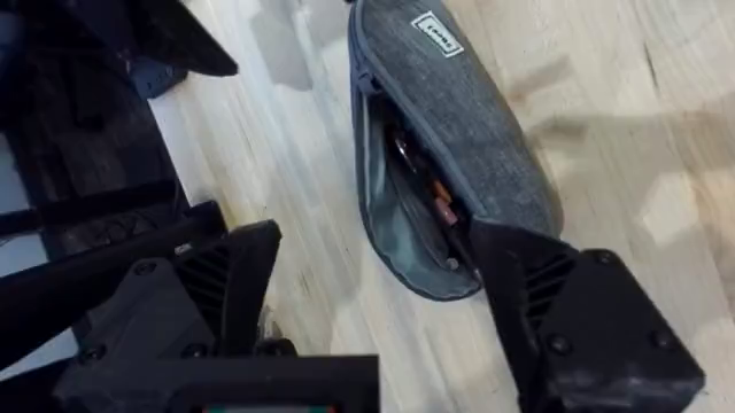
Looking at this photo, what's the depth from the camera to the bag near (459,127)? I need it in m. Approx. 0.257 metres.
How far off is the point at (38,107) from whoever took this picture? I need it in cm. Approx. 186.8 centimetres.
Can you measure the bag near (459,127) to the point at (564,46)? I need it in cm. Approx. 11.1 centimetres.
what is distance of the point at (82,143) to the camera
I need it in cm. Approx. 182.7 centimetres.
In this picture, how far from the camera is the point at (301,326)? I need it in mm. Approx. 446 millimetres.
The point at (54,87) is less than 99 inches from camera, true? Yes.
